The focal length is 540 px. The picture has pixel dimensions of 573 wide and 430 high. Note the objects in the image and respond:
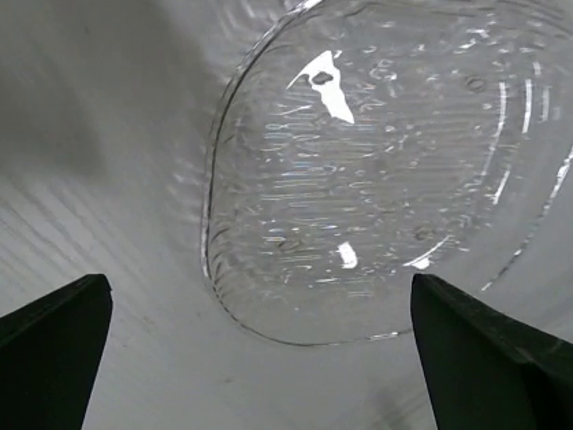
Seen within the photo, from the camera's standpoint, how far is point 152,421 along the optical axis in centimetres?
23.6

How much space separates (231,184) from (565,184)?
16.1 cm

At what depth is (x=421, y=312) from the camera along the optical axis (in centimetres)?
13.7

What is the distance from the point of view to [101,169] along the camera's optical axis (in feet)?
0.54

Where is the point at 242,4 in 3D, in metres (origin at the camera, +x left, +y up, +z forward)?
(0.013, 0.060, 0.155)

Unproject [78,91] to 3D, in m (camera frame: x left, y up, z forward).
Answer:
(0.059, 0.035, 0.151)

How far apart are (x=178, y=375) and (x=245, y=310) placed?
0.138 feet

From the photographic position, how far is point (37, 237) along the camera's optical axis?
0.17 m

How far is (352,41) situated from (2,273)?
0.14 meters

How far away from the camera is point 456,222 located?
0.775 feet

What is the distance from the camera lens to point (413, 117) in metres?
0.20

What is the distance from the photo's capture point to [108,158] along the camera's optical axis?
0.540 feet

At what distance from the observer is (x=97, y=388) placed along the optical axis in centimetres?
21.4

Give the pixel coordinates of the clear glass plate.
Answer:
[397,151]

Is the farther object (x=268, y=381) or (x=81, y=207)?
(x=268, y=381)

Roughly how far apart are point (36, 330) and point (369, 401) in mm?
222

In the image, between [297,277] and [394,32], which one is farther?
[297,277]

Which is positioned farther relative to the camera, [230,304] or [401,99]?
[230,304]
